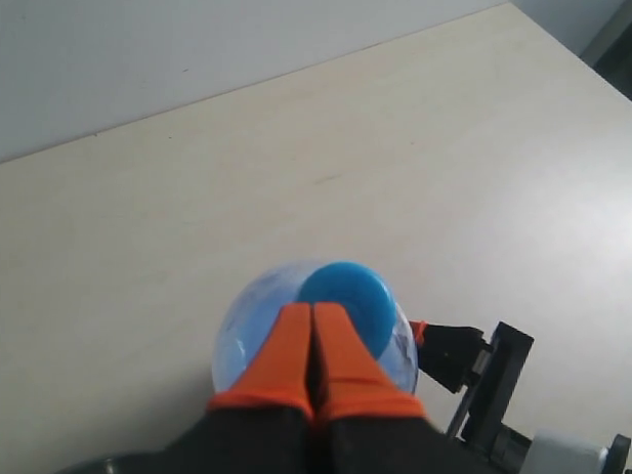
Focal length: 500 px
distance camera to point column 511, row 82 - 577 mm
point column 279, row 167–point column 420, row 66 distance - 223 mm
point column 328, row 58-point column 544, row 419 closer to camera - point column 544, row 419
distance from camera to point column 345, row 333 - 102 mm
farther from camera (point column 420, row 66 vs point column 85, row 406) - point column 420, row 66
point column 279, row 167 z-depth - 452 mm
